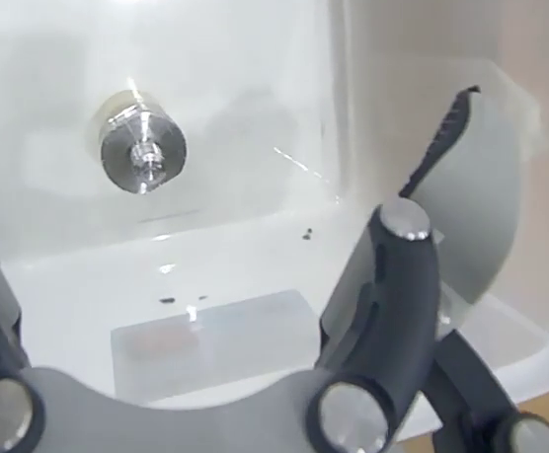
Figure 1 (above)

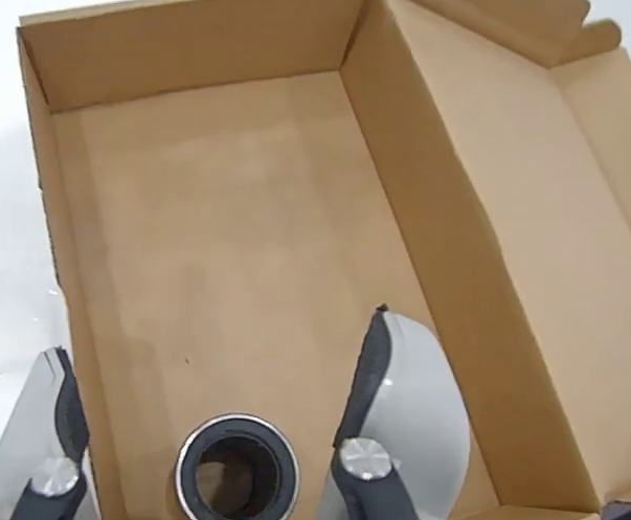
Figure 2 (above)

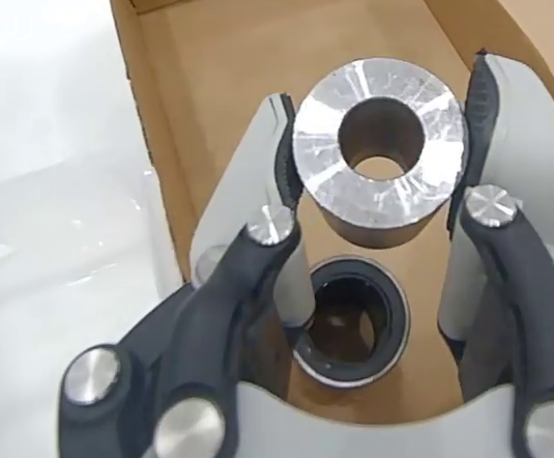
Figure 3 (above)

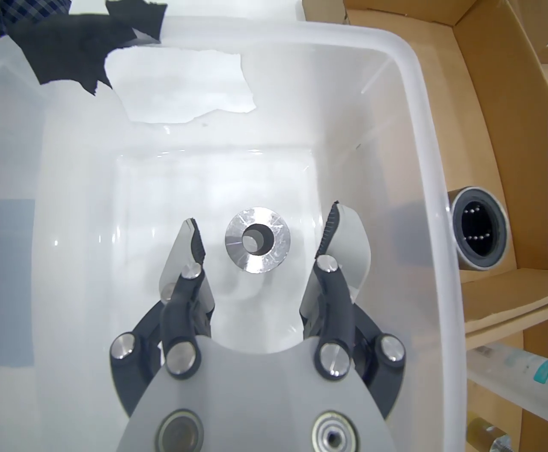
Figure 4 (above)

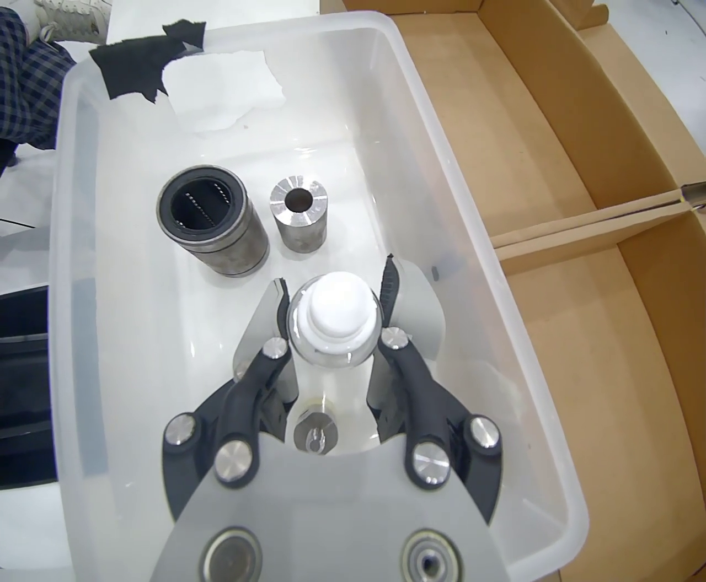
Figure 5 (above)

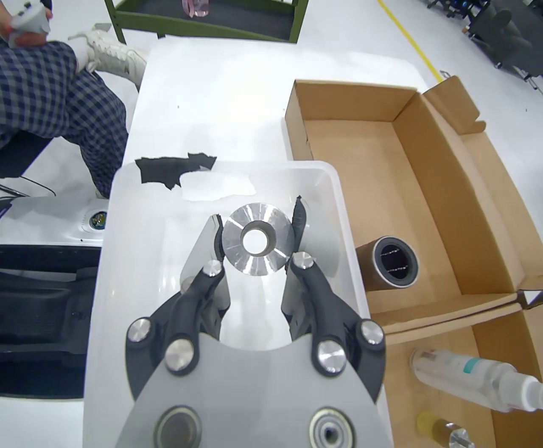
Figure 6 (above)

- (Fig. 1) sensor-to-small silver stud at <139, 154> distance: 5 inches.
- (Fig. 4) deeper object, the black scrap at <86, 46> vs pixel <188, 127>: Pixel <188, 127>.
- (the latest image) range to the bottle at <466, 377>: 6 inches.
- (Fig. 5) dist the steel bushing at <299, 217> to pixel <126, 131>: 5 inches.
